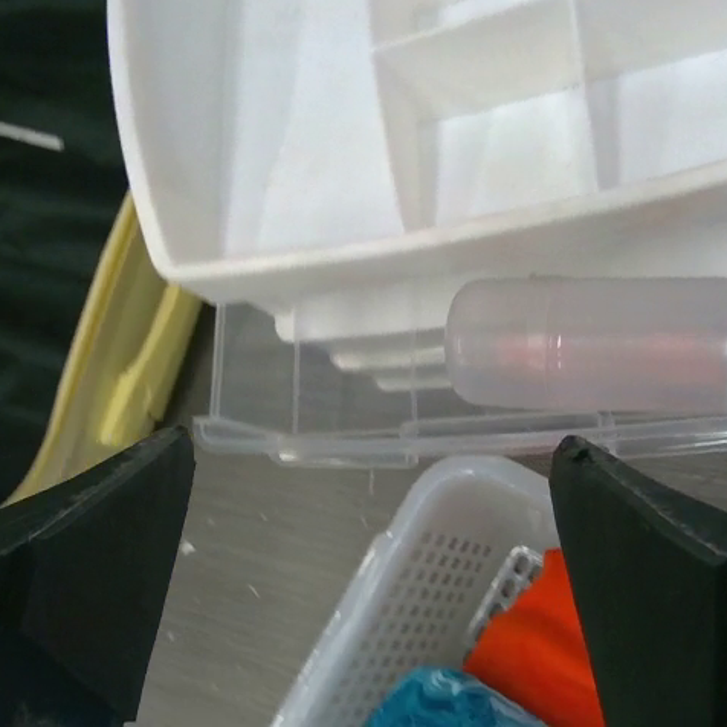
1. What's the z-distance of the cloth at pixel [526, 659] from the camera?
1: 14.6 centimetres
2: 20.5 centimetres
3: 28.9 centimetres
3
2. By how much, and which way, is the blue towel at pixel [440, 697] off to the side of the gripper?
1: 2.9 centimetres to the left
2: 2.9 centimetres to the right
2
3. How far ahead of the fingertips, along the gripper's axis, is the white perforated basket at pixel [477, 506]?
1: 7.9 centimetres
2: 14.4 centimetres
1
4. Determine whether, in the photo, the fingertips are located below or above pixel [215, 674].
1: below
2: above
2
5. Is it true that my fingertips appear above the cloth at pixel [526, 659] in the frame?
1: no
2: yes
2
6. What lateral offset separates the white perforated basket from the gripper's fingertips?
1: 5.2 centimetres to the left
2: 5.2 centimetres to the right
2
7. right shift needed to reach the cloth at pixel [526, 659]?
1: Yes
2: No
1
